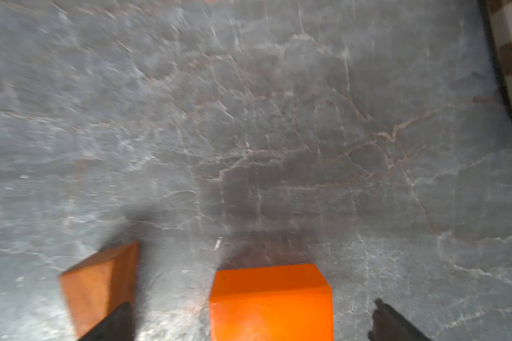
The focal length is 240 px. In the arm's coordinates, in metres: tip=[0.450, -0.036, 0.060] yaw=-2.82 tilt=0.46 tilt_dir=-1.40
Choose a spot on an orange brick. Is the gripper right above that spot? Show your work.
Orange brick: at (269, 305)
Going straight down, the gripper lands at: (256, 284)
Offset right in the picture: about 0.006 m
Offset up in the picture: about -0.007 m
Picture right, in the arm's axes = (cos(yaw), sin(yaw)) = (cos(-2.82), sin(-2.82)) = (-0.949, -0.316)
Picture up, in the arm's axes = (-sin(yaw), cos(yaw)) = (0.316, -0.949)
Move = offset right * picture right + offset up * picture up = 0.006 * (-0.949, -0.316) + (-0.007) * (0.316, -0.949) = (-0.008, 0.005) m
Target = tip + move = (0.450, -0.036) + (-0.008, 0.005) = (0.442, -0.031) m
Distance to move = sqrt((-0.008)^2 + 0.005^2) = 0.009 m
Lined up (within 0.02 m)? 0.009 < 0.02, so yes
